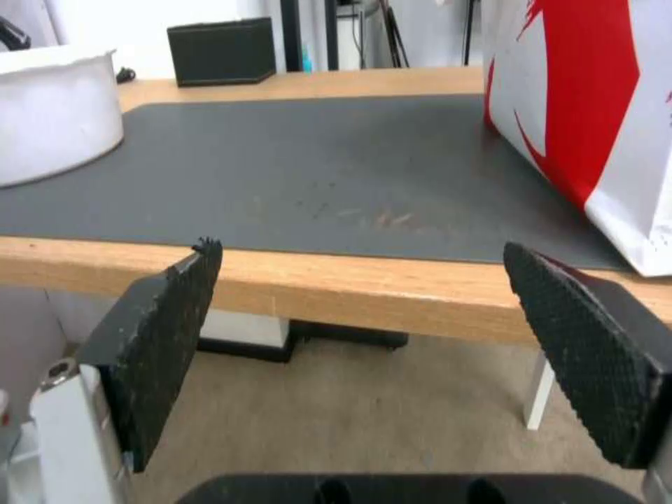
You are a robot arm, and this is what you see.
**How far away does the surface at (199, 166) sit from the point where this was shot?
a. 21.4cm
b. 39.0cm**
b

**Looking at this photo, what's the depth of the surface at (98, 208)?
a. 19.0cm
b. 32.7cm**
b

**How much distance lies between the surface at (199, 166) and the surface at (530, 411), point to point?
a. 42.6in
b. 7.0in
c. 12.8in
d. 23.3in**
a

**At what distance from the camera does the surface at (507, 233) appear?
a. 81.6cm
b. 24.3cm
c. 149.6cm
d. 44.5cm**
b

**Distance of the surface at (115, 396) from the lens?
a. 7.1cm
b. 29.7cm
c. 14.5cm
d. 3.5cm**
a

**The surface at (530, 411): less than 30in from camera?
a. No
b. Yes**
a

